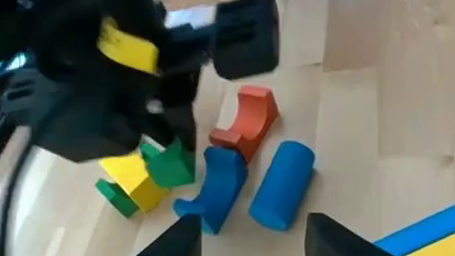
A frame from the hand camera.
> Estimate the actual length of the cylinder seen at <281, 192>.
6.5 centimetres
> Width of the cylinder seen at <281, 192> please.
3.0 centimetres
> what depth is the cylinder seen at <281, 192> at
28.7 centimetres
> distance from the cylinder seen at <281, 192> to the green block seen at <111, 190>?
14.3 centimetres
